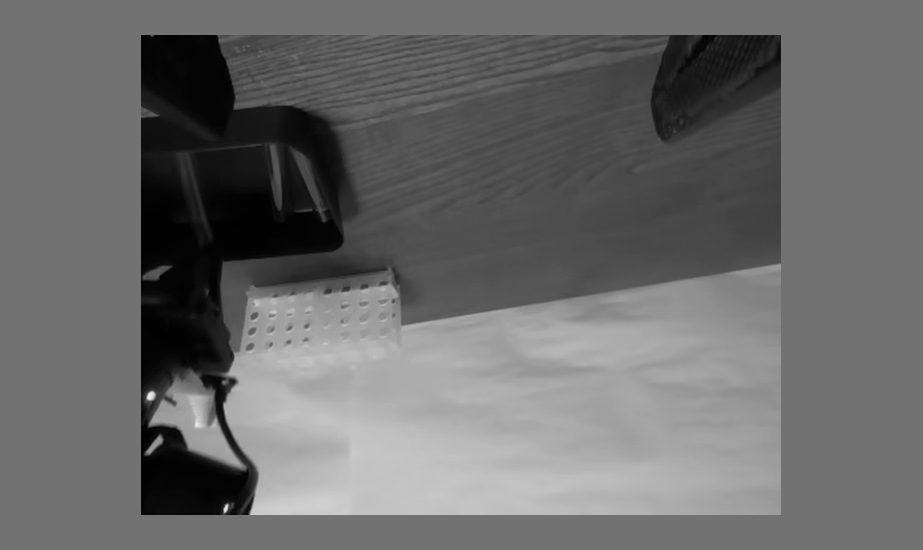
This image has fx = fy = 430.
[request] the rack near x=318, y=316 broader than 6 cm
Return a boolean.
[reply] true
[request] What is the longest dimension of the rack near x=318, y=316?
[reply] 18.6 cm
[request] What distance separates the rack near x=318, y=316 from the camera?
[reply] 49.4 cm
